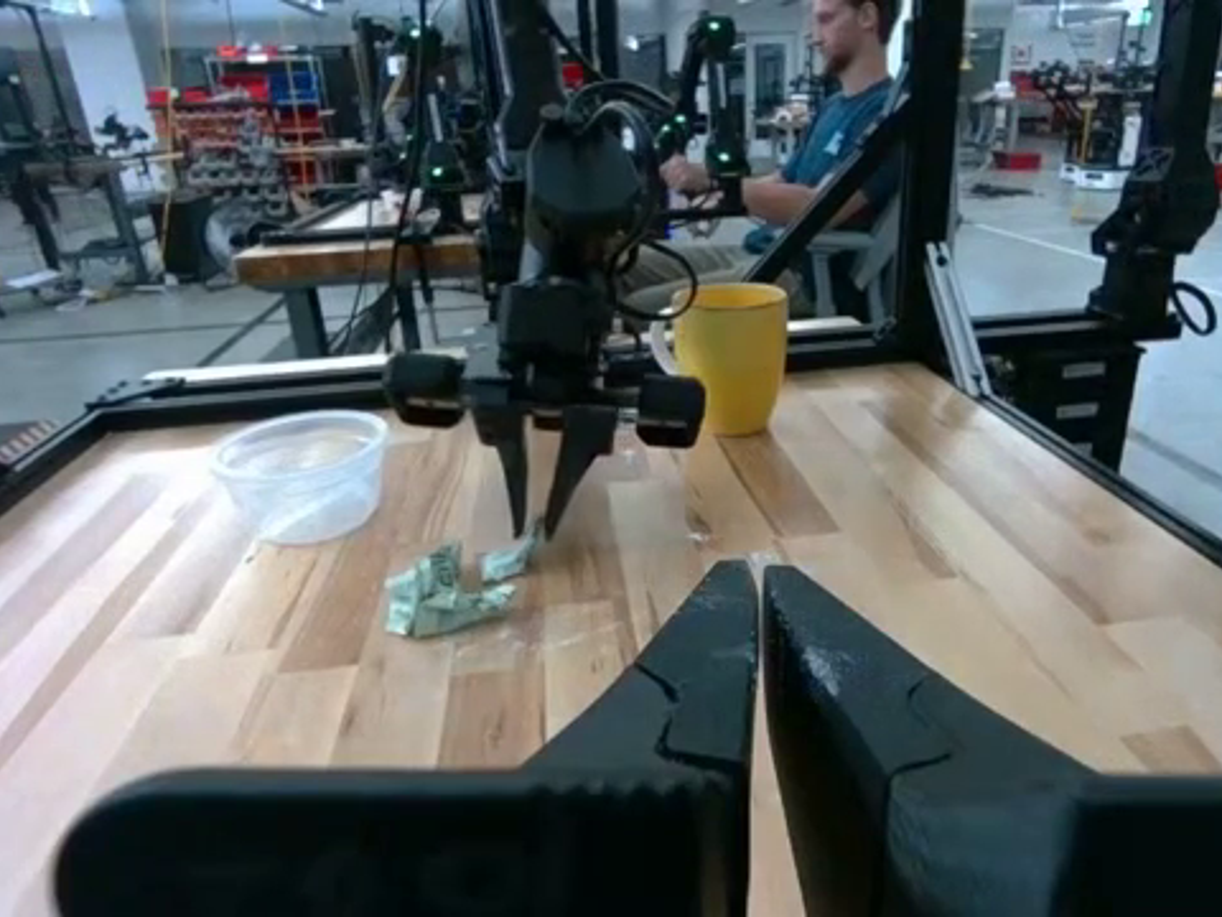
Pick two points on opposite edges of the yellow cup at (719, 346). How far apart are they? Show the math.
Real size ~ 11.3 cm
Endpoints: (719, 286), (719, 434)
Size in the image = 434 - 286 = 148 px
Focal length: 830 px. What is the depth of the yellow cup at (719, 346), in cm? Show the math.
Depth = focal length * real size / size in the image = 830 * 11.3 / 148 = 63.4 cm
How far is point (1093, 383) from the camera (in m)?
0.778
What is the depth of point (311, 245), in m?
1.404
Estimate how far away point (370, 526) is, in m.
0.523
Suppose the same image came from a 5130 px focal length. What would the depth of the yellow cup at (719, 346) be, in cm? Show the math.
Depth = focal length * real size / size in the image = 5130 * 11.3 / 148 = 391.7 cm
